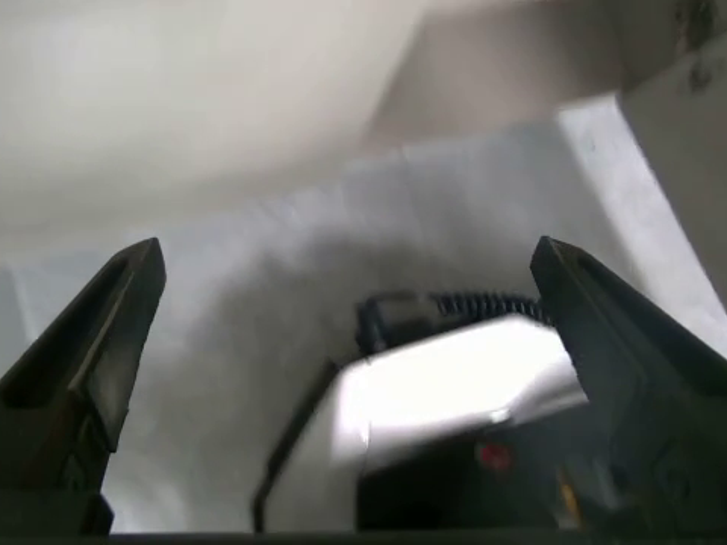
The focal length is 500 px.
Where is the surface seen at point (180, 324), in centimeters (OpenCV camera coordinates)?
(-24.8, 7.1, 64.6)

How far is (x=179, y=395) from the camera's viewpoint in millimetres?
644

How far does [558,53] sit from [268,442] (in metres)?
0.63

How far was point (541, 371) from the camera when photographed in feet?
1.58

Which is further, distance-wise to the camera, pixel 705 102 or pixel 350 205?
pixel 350 205

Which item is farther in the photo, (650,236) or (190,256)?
(650,236)

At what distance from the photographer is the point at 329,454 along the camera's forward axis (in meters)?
0.44

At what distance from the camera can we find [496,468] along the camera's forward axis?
0.47 meters

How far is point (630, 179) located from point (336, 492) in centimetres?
65.3

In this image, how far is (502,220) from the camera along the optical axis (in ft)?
2.45

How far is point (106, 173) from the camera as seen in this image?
307 millimetres

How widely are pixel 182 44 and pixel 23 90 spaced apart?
0.07 meters

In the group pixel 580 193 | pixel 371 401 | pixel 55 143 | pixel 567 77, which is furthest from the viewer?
pixel 580 193

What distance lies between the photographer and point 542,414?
1.601ft

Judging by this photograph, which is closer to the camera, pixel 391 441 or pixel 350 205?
pixel 391 441

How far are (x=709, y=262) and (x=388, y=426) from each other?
47.3 cm

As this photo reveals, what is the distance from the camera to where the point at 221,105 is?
26.7cm

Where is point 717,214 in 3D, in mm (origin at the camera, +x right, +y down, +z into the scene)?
(408, -67, 611)

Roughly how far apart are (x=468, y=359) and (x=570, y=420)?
0.408ft

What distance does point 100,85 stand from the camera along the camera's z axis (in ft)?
0.68

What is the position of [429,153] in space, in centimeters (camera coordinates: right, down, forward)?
(9.3, -17.4, 73.4)

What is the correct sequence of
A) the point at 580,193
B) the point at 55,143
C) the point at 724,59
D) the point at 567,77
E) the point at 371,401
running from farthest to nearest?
1. the point at 580,193
2. the point at 567,77
3. the point at 724,59
4. the point at 371,401
5. the point at 55,143

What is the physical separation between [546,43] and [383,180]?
0.864 ft
